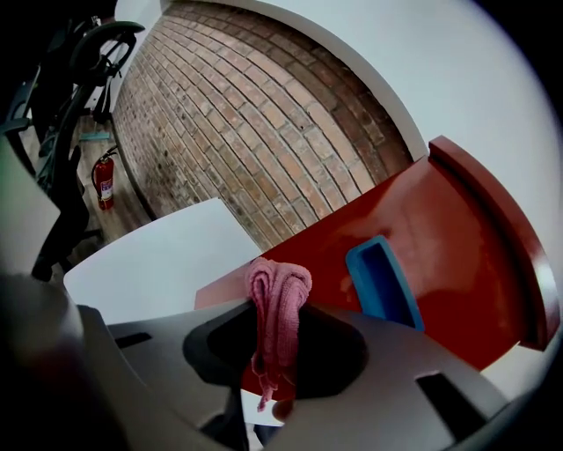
Does the blue recessed handle seen at x=383, y=283 sit beyond the 0.05 m mark from the camera?
Yes
Depth of the bunched pink cloth seen at x=279, y=304 from the viewer? Round it. Reply in plain English.
The distance between the lens and the bunched pink cloth seen at x=279, y=304 is 0.08 m.
How far back from the lens is pixel x=274, y=179? Round it. Reply in plain English.
Looking through the camera, pixel x=274, y=179 is about 0.47 m away.
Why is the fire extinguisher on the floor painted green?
It isn't green; it's red.
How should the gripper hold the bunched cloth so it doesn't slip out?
Pinch firmly through the thick folds.
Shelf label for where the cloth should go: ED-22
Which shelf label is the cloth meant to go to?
The cloth should go to the shelf labelled ED-22.
Can you tell me whether pixel x=366, y=156 or pixel x=210, y=154 is closer to the camera? Reply in plain English.
Of pixel x=366, y=156 and pixel x=210, y=154, the camera is closer to pixel x=366, y=156.
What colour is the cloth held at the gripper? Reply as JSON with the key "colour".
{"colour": "pink"}
